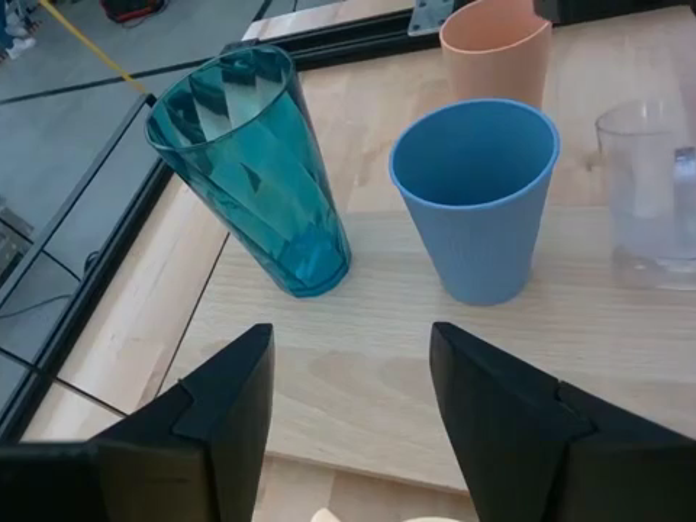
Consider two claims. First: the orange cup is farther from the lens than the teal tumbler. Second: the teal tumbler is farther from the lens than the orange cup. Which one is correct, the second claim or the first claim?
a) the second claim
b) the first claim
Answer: b
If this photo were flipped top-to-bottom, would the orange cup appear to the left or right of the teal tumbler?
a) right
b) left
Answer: a
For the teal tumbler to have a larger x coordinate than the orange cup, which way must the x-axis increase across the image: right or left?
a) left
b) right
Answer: a
